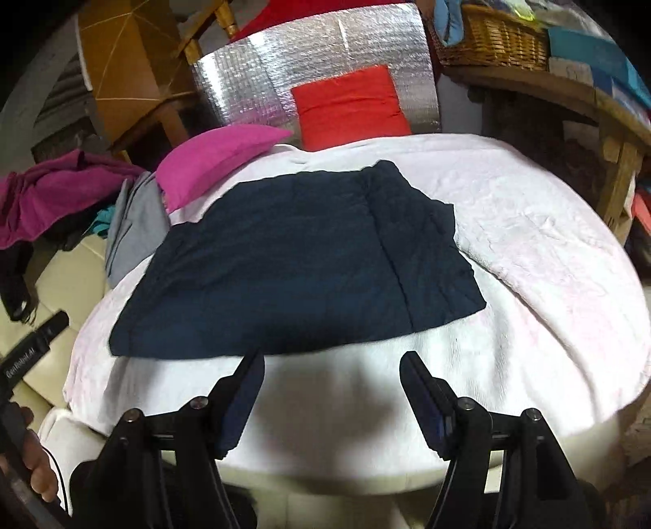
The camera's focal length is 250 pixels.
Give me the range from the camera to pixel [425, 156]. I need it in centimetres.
51.3 centimetres
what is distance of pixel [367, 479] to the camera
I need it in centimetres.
16.9 centimetres
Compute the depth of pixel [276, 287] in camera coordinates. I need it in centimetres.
23.0 centimetres
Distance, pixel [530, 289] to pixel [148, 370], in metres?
0.511 metres
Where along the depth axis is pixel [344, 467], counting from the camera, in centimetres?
17.6 centimetres
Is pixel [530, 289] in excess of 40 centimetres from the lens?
No
